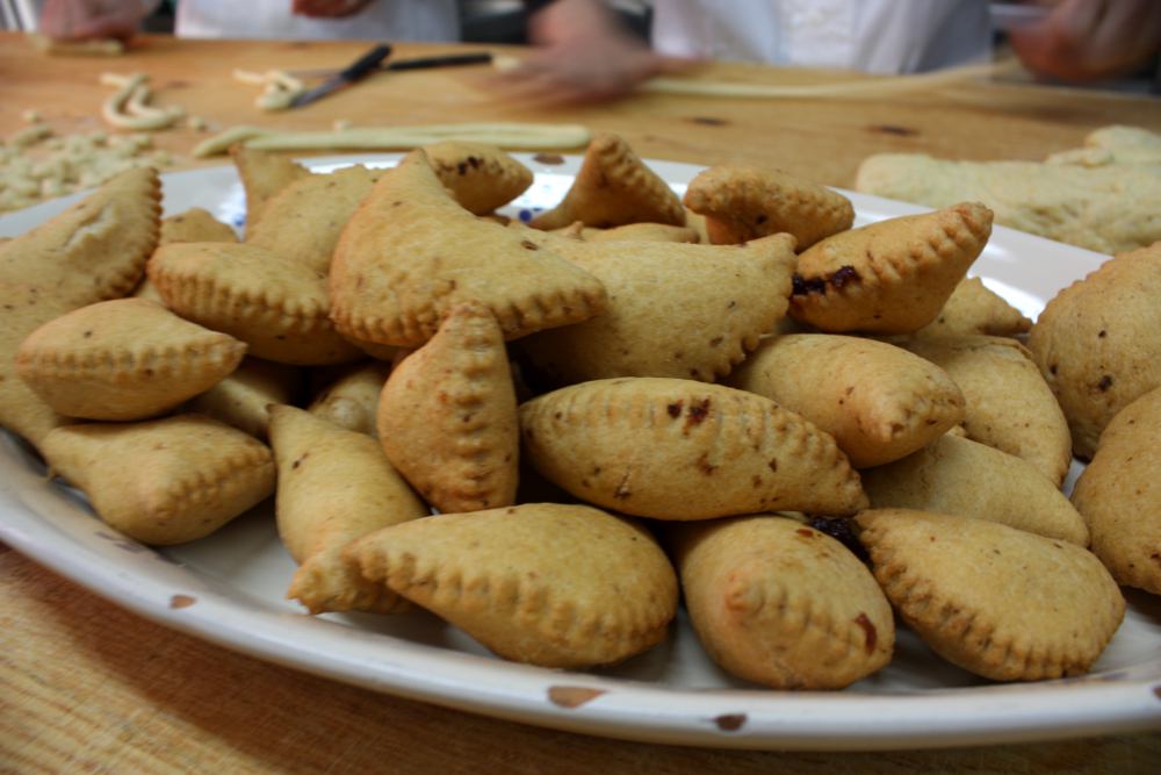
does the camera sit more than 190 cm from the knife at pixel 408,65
Nope.
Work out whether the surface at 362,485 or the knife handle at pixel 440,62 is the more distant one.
The knife handle at pixel 440,62.
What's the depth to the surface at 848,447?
Around 25.8 in.
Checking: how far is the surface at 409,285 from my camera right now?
Around 25.9 in.
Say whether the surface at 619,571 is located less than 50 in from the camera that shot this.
Yep.
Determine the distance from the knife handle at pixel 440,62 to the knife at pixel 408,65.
Around 1.2 in.
